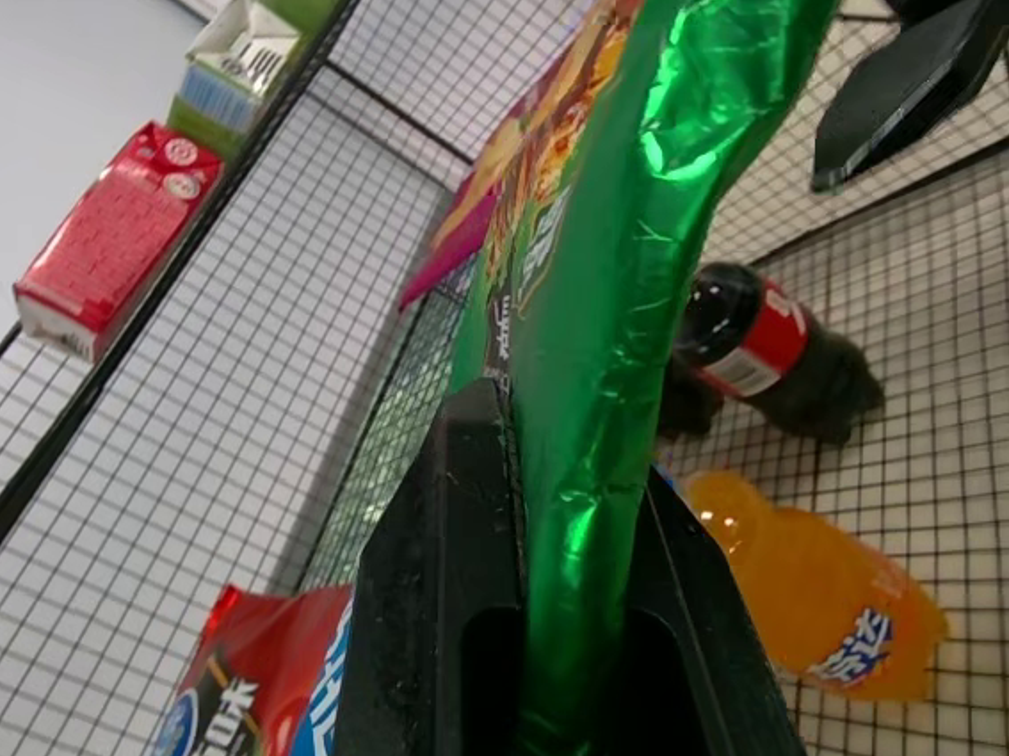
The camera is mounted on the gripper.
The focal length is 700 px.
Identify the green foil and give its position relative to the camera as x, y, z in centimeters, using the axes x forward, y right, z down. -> [5.8, 2.0, -1.8]
